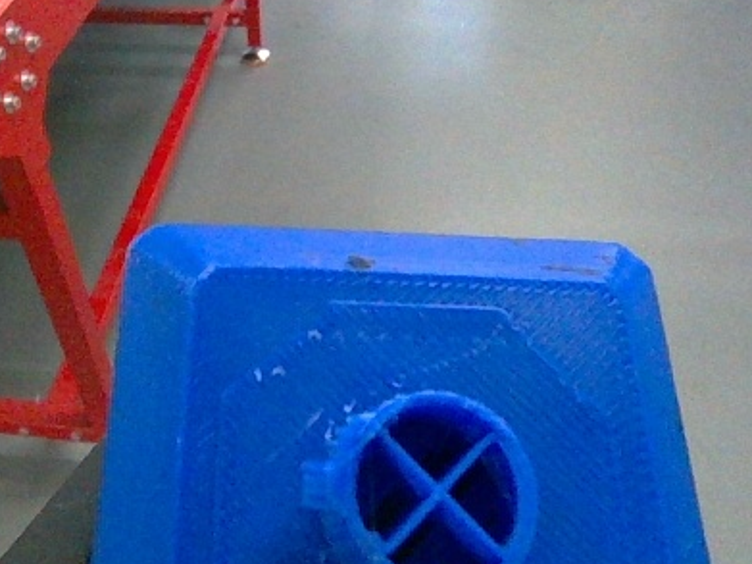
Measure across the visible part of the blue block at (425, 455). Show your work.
Actual span ≈ 4.8 cm
Edge pixels: (106, 455), (685, 455)
Span in the image = 685 - 106 = 579 px
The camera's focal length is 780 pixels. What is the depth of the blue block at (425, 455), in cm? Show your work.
Depth = focal length × actual span / span in the image = 780 × 4.8 / 579 = 6.5 cm
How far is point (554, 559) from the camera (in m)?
0.06
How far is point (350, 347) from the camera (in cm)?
6.5
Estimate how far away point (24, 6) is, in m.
0.77
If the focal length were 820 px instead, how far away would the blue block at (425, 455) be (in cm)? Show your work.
Depth = focal length × actual span / span in the image = 820 × 4.8 / 579 = 6.8 cm
